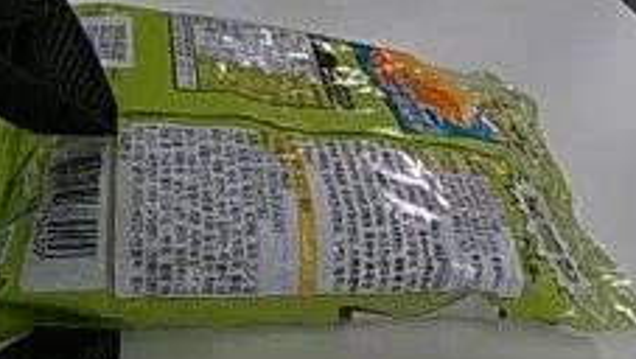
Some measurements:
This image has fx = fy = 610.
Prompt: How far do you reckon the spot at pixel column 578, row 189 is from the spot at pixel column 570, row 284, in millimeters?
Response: 103 millimeters

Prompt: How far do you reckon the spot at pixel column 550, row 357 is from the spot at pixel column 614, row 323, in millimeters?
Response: 31 millimeters

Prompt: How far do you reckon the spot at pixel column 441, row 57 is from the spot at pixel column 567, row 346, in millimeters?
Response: 220 millimeters

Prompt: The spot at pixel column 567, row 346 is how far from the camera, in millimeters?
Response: 231 millimeters

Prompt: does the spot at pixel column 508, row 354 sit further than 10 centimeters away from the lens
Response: yes

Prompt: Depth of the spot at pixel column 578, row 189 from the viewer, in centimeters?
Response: 31.6 centimeters

